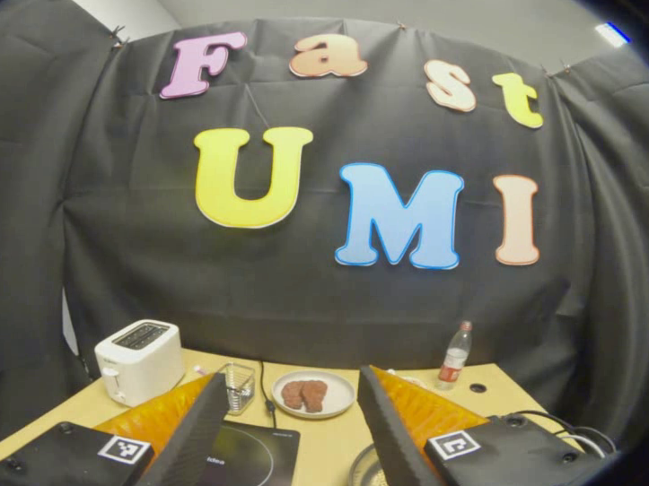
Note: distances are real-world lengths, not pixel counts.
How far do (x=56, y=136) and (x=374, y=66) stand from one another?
110.0 cm

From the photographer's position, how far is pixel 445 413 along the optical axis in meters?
0.088

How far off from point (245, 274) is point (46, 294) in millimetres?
677

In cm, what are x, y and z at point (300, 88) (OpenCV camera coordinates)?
(-5.7, -54.6, 76.8)

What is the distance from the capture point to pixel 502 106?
78.3 cm

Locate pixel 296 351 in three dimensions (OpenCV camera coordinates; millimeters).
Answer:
(-79, 384, 828)

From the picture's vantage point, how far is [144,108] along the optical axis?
28.88 inches

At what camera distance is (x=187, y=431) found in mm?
73

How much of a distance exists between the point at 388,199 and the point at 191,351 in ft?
2.687

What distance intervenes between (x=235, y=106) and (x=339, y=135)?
33.6 cm

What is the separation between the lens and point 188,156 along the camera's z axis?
750 millimetres

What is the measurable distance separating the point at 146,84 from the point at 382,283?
110.7 centimetres

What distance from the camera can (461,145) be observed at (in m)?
0.774

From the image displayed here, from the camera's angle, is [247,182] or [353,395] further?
[247,182]

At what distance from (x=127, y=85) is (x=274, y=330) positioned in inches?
44.76

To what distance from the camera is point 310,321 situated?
81.0cm

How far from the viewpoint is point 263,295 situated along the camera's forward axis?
31.42 inches

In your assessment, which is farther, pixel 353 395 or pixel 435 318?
pixel 435 318

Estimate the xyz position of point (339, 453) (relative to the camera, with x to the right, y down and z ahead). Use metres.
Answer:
(0.051, 0.474, 0.425)

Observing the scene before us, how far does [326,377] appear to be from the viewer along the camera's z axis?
72.4cm
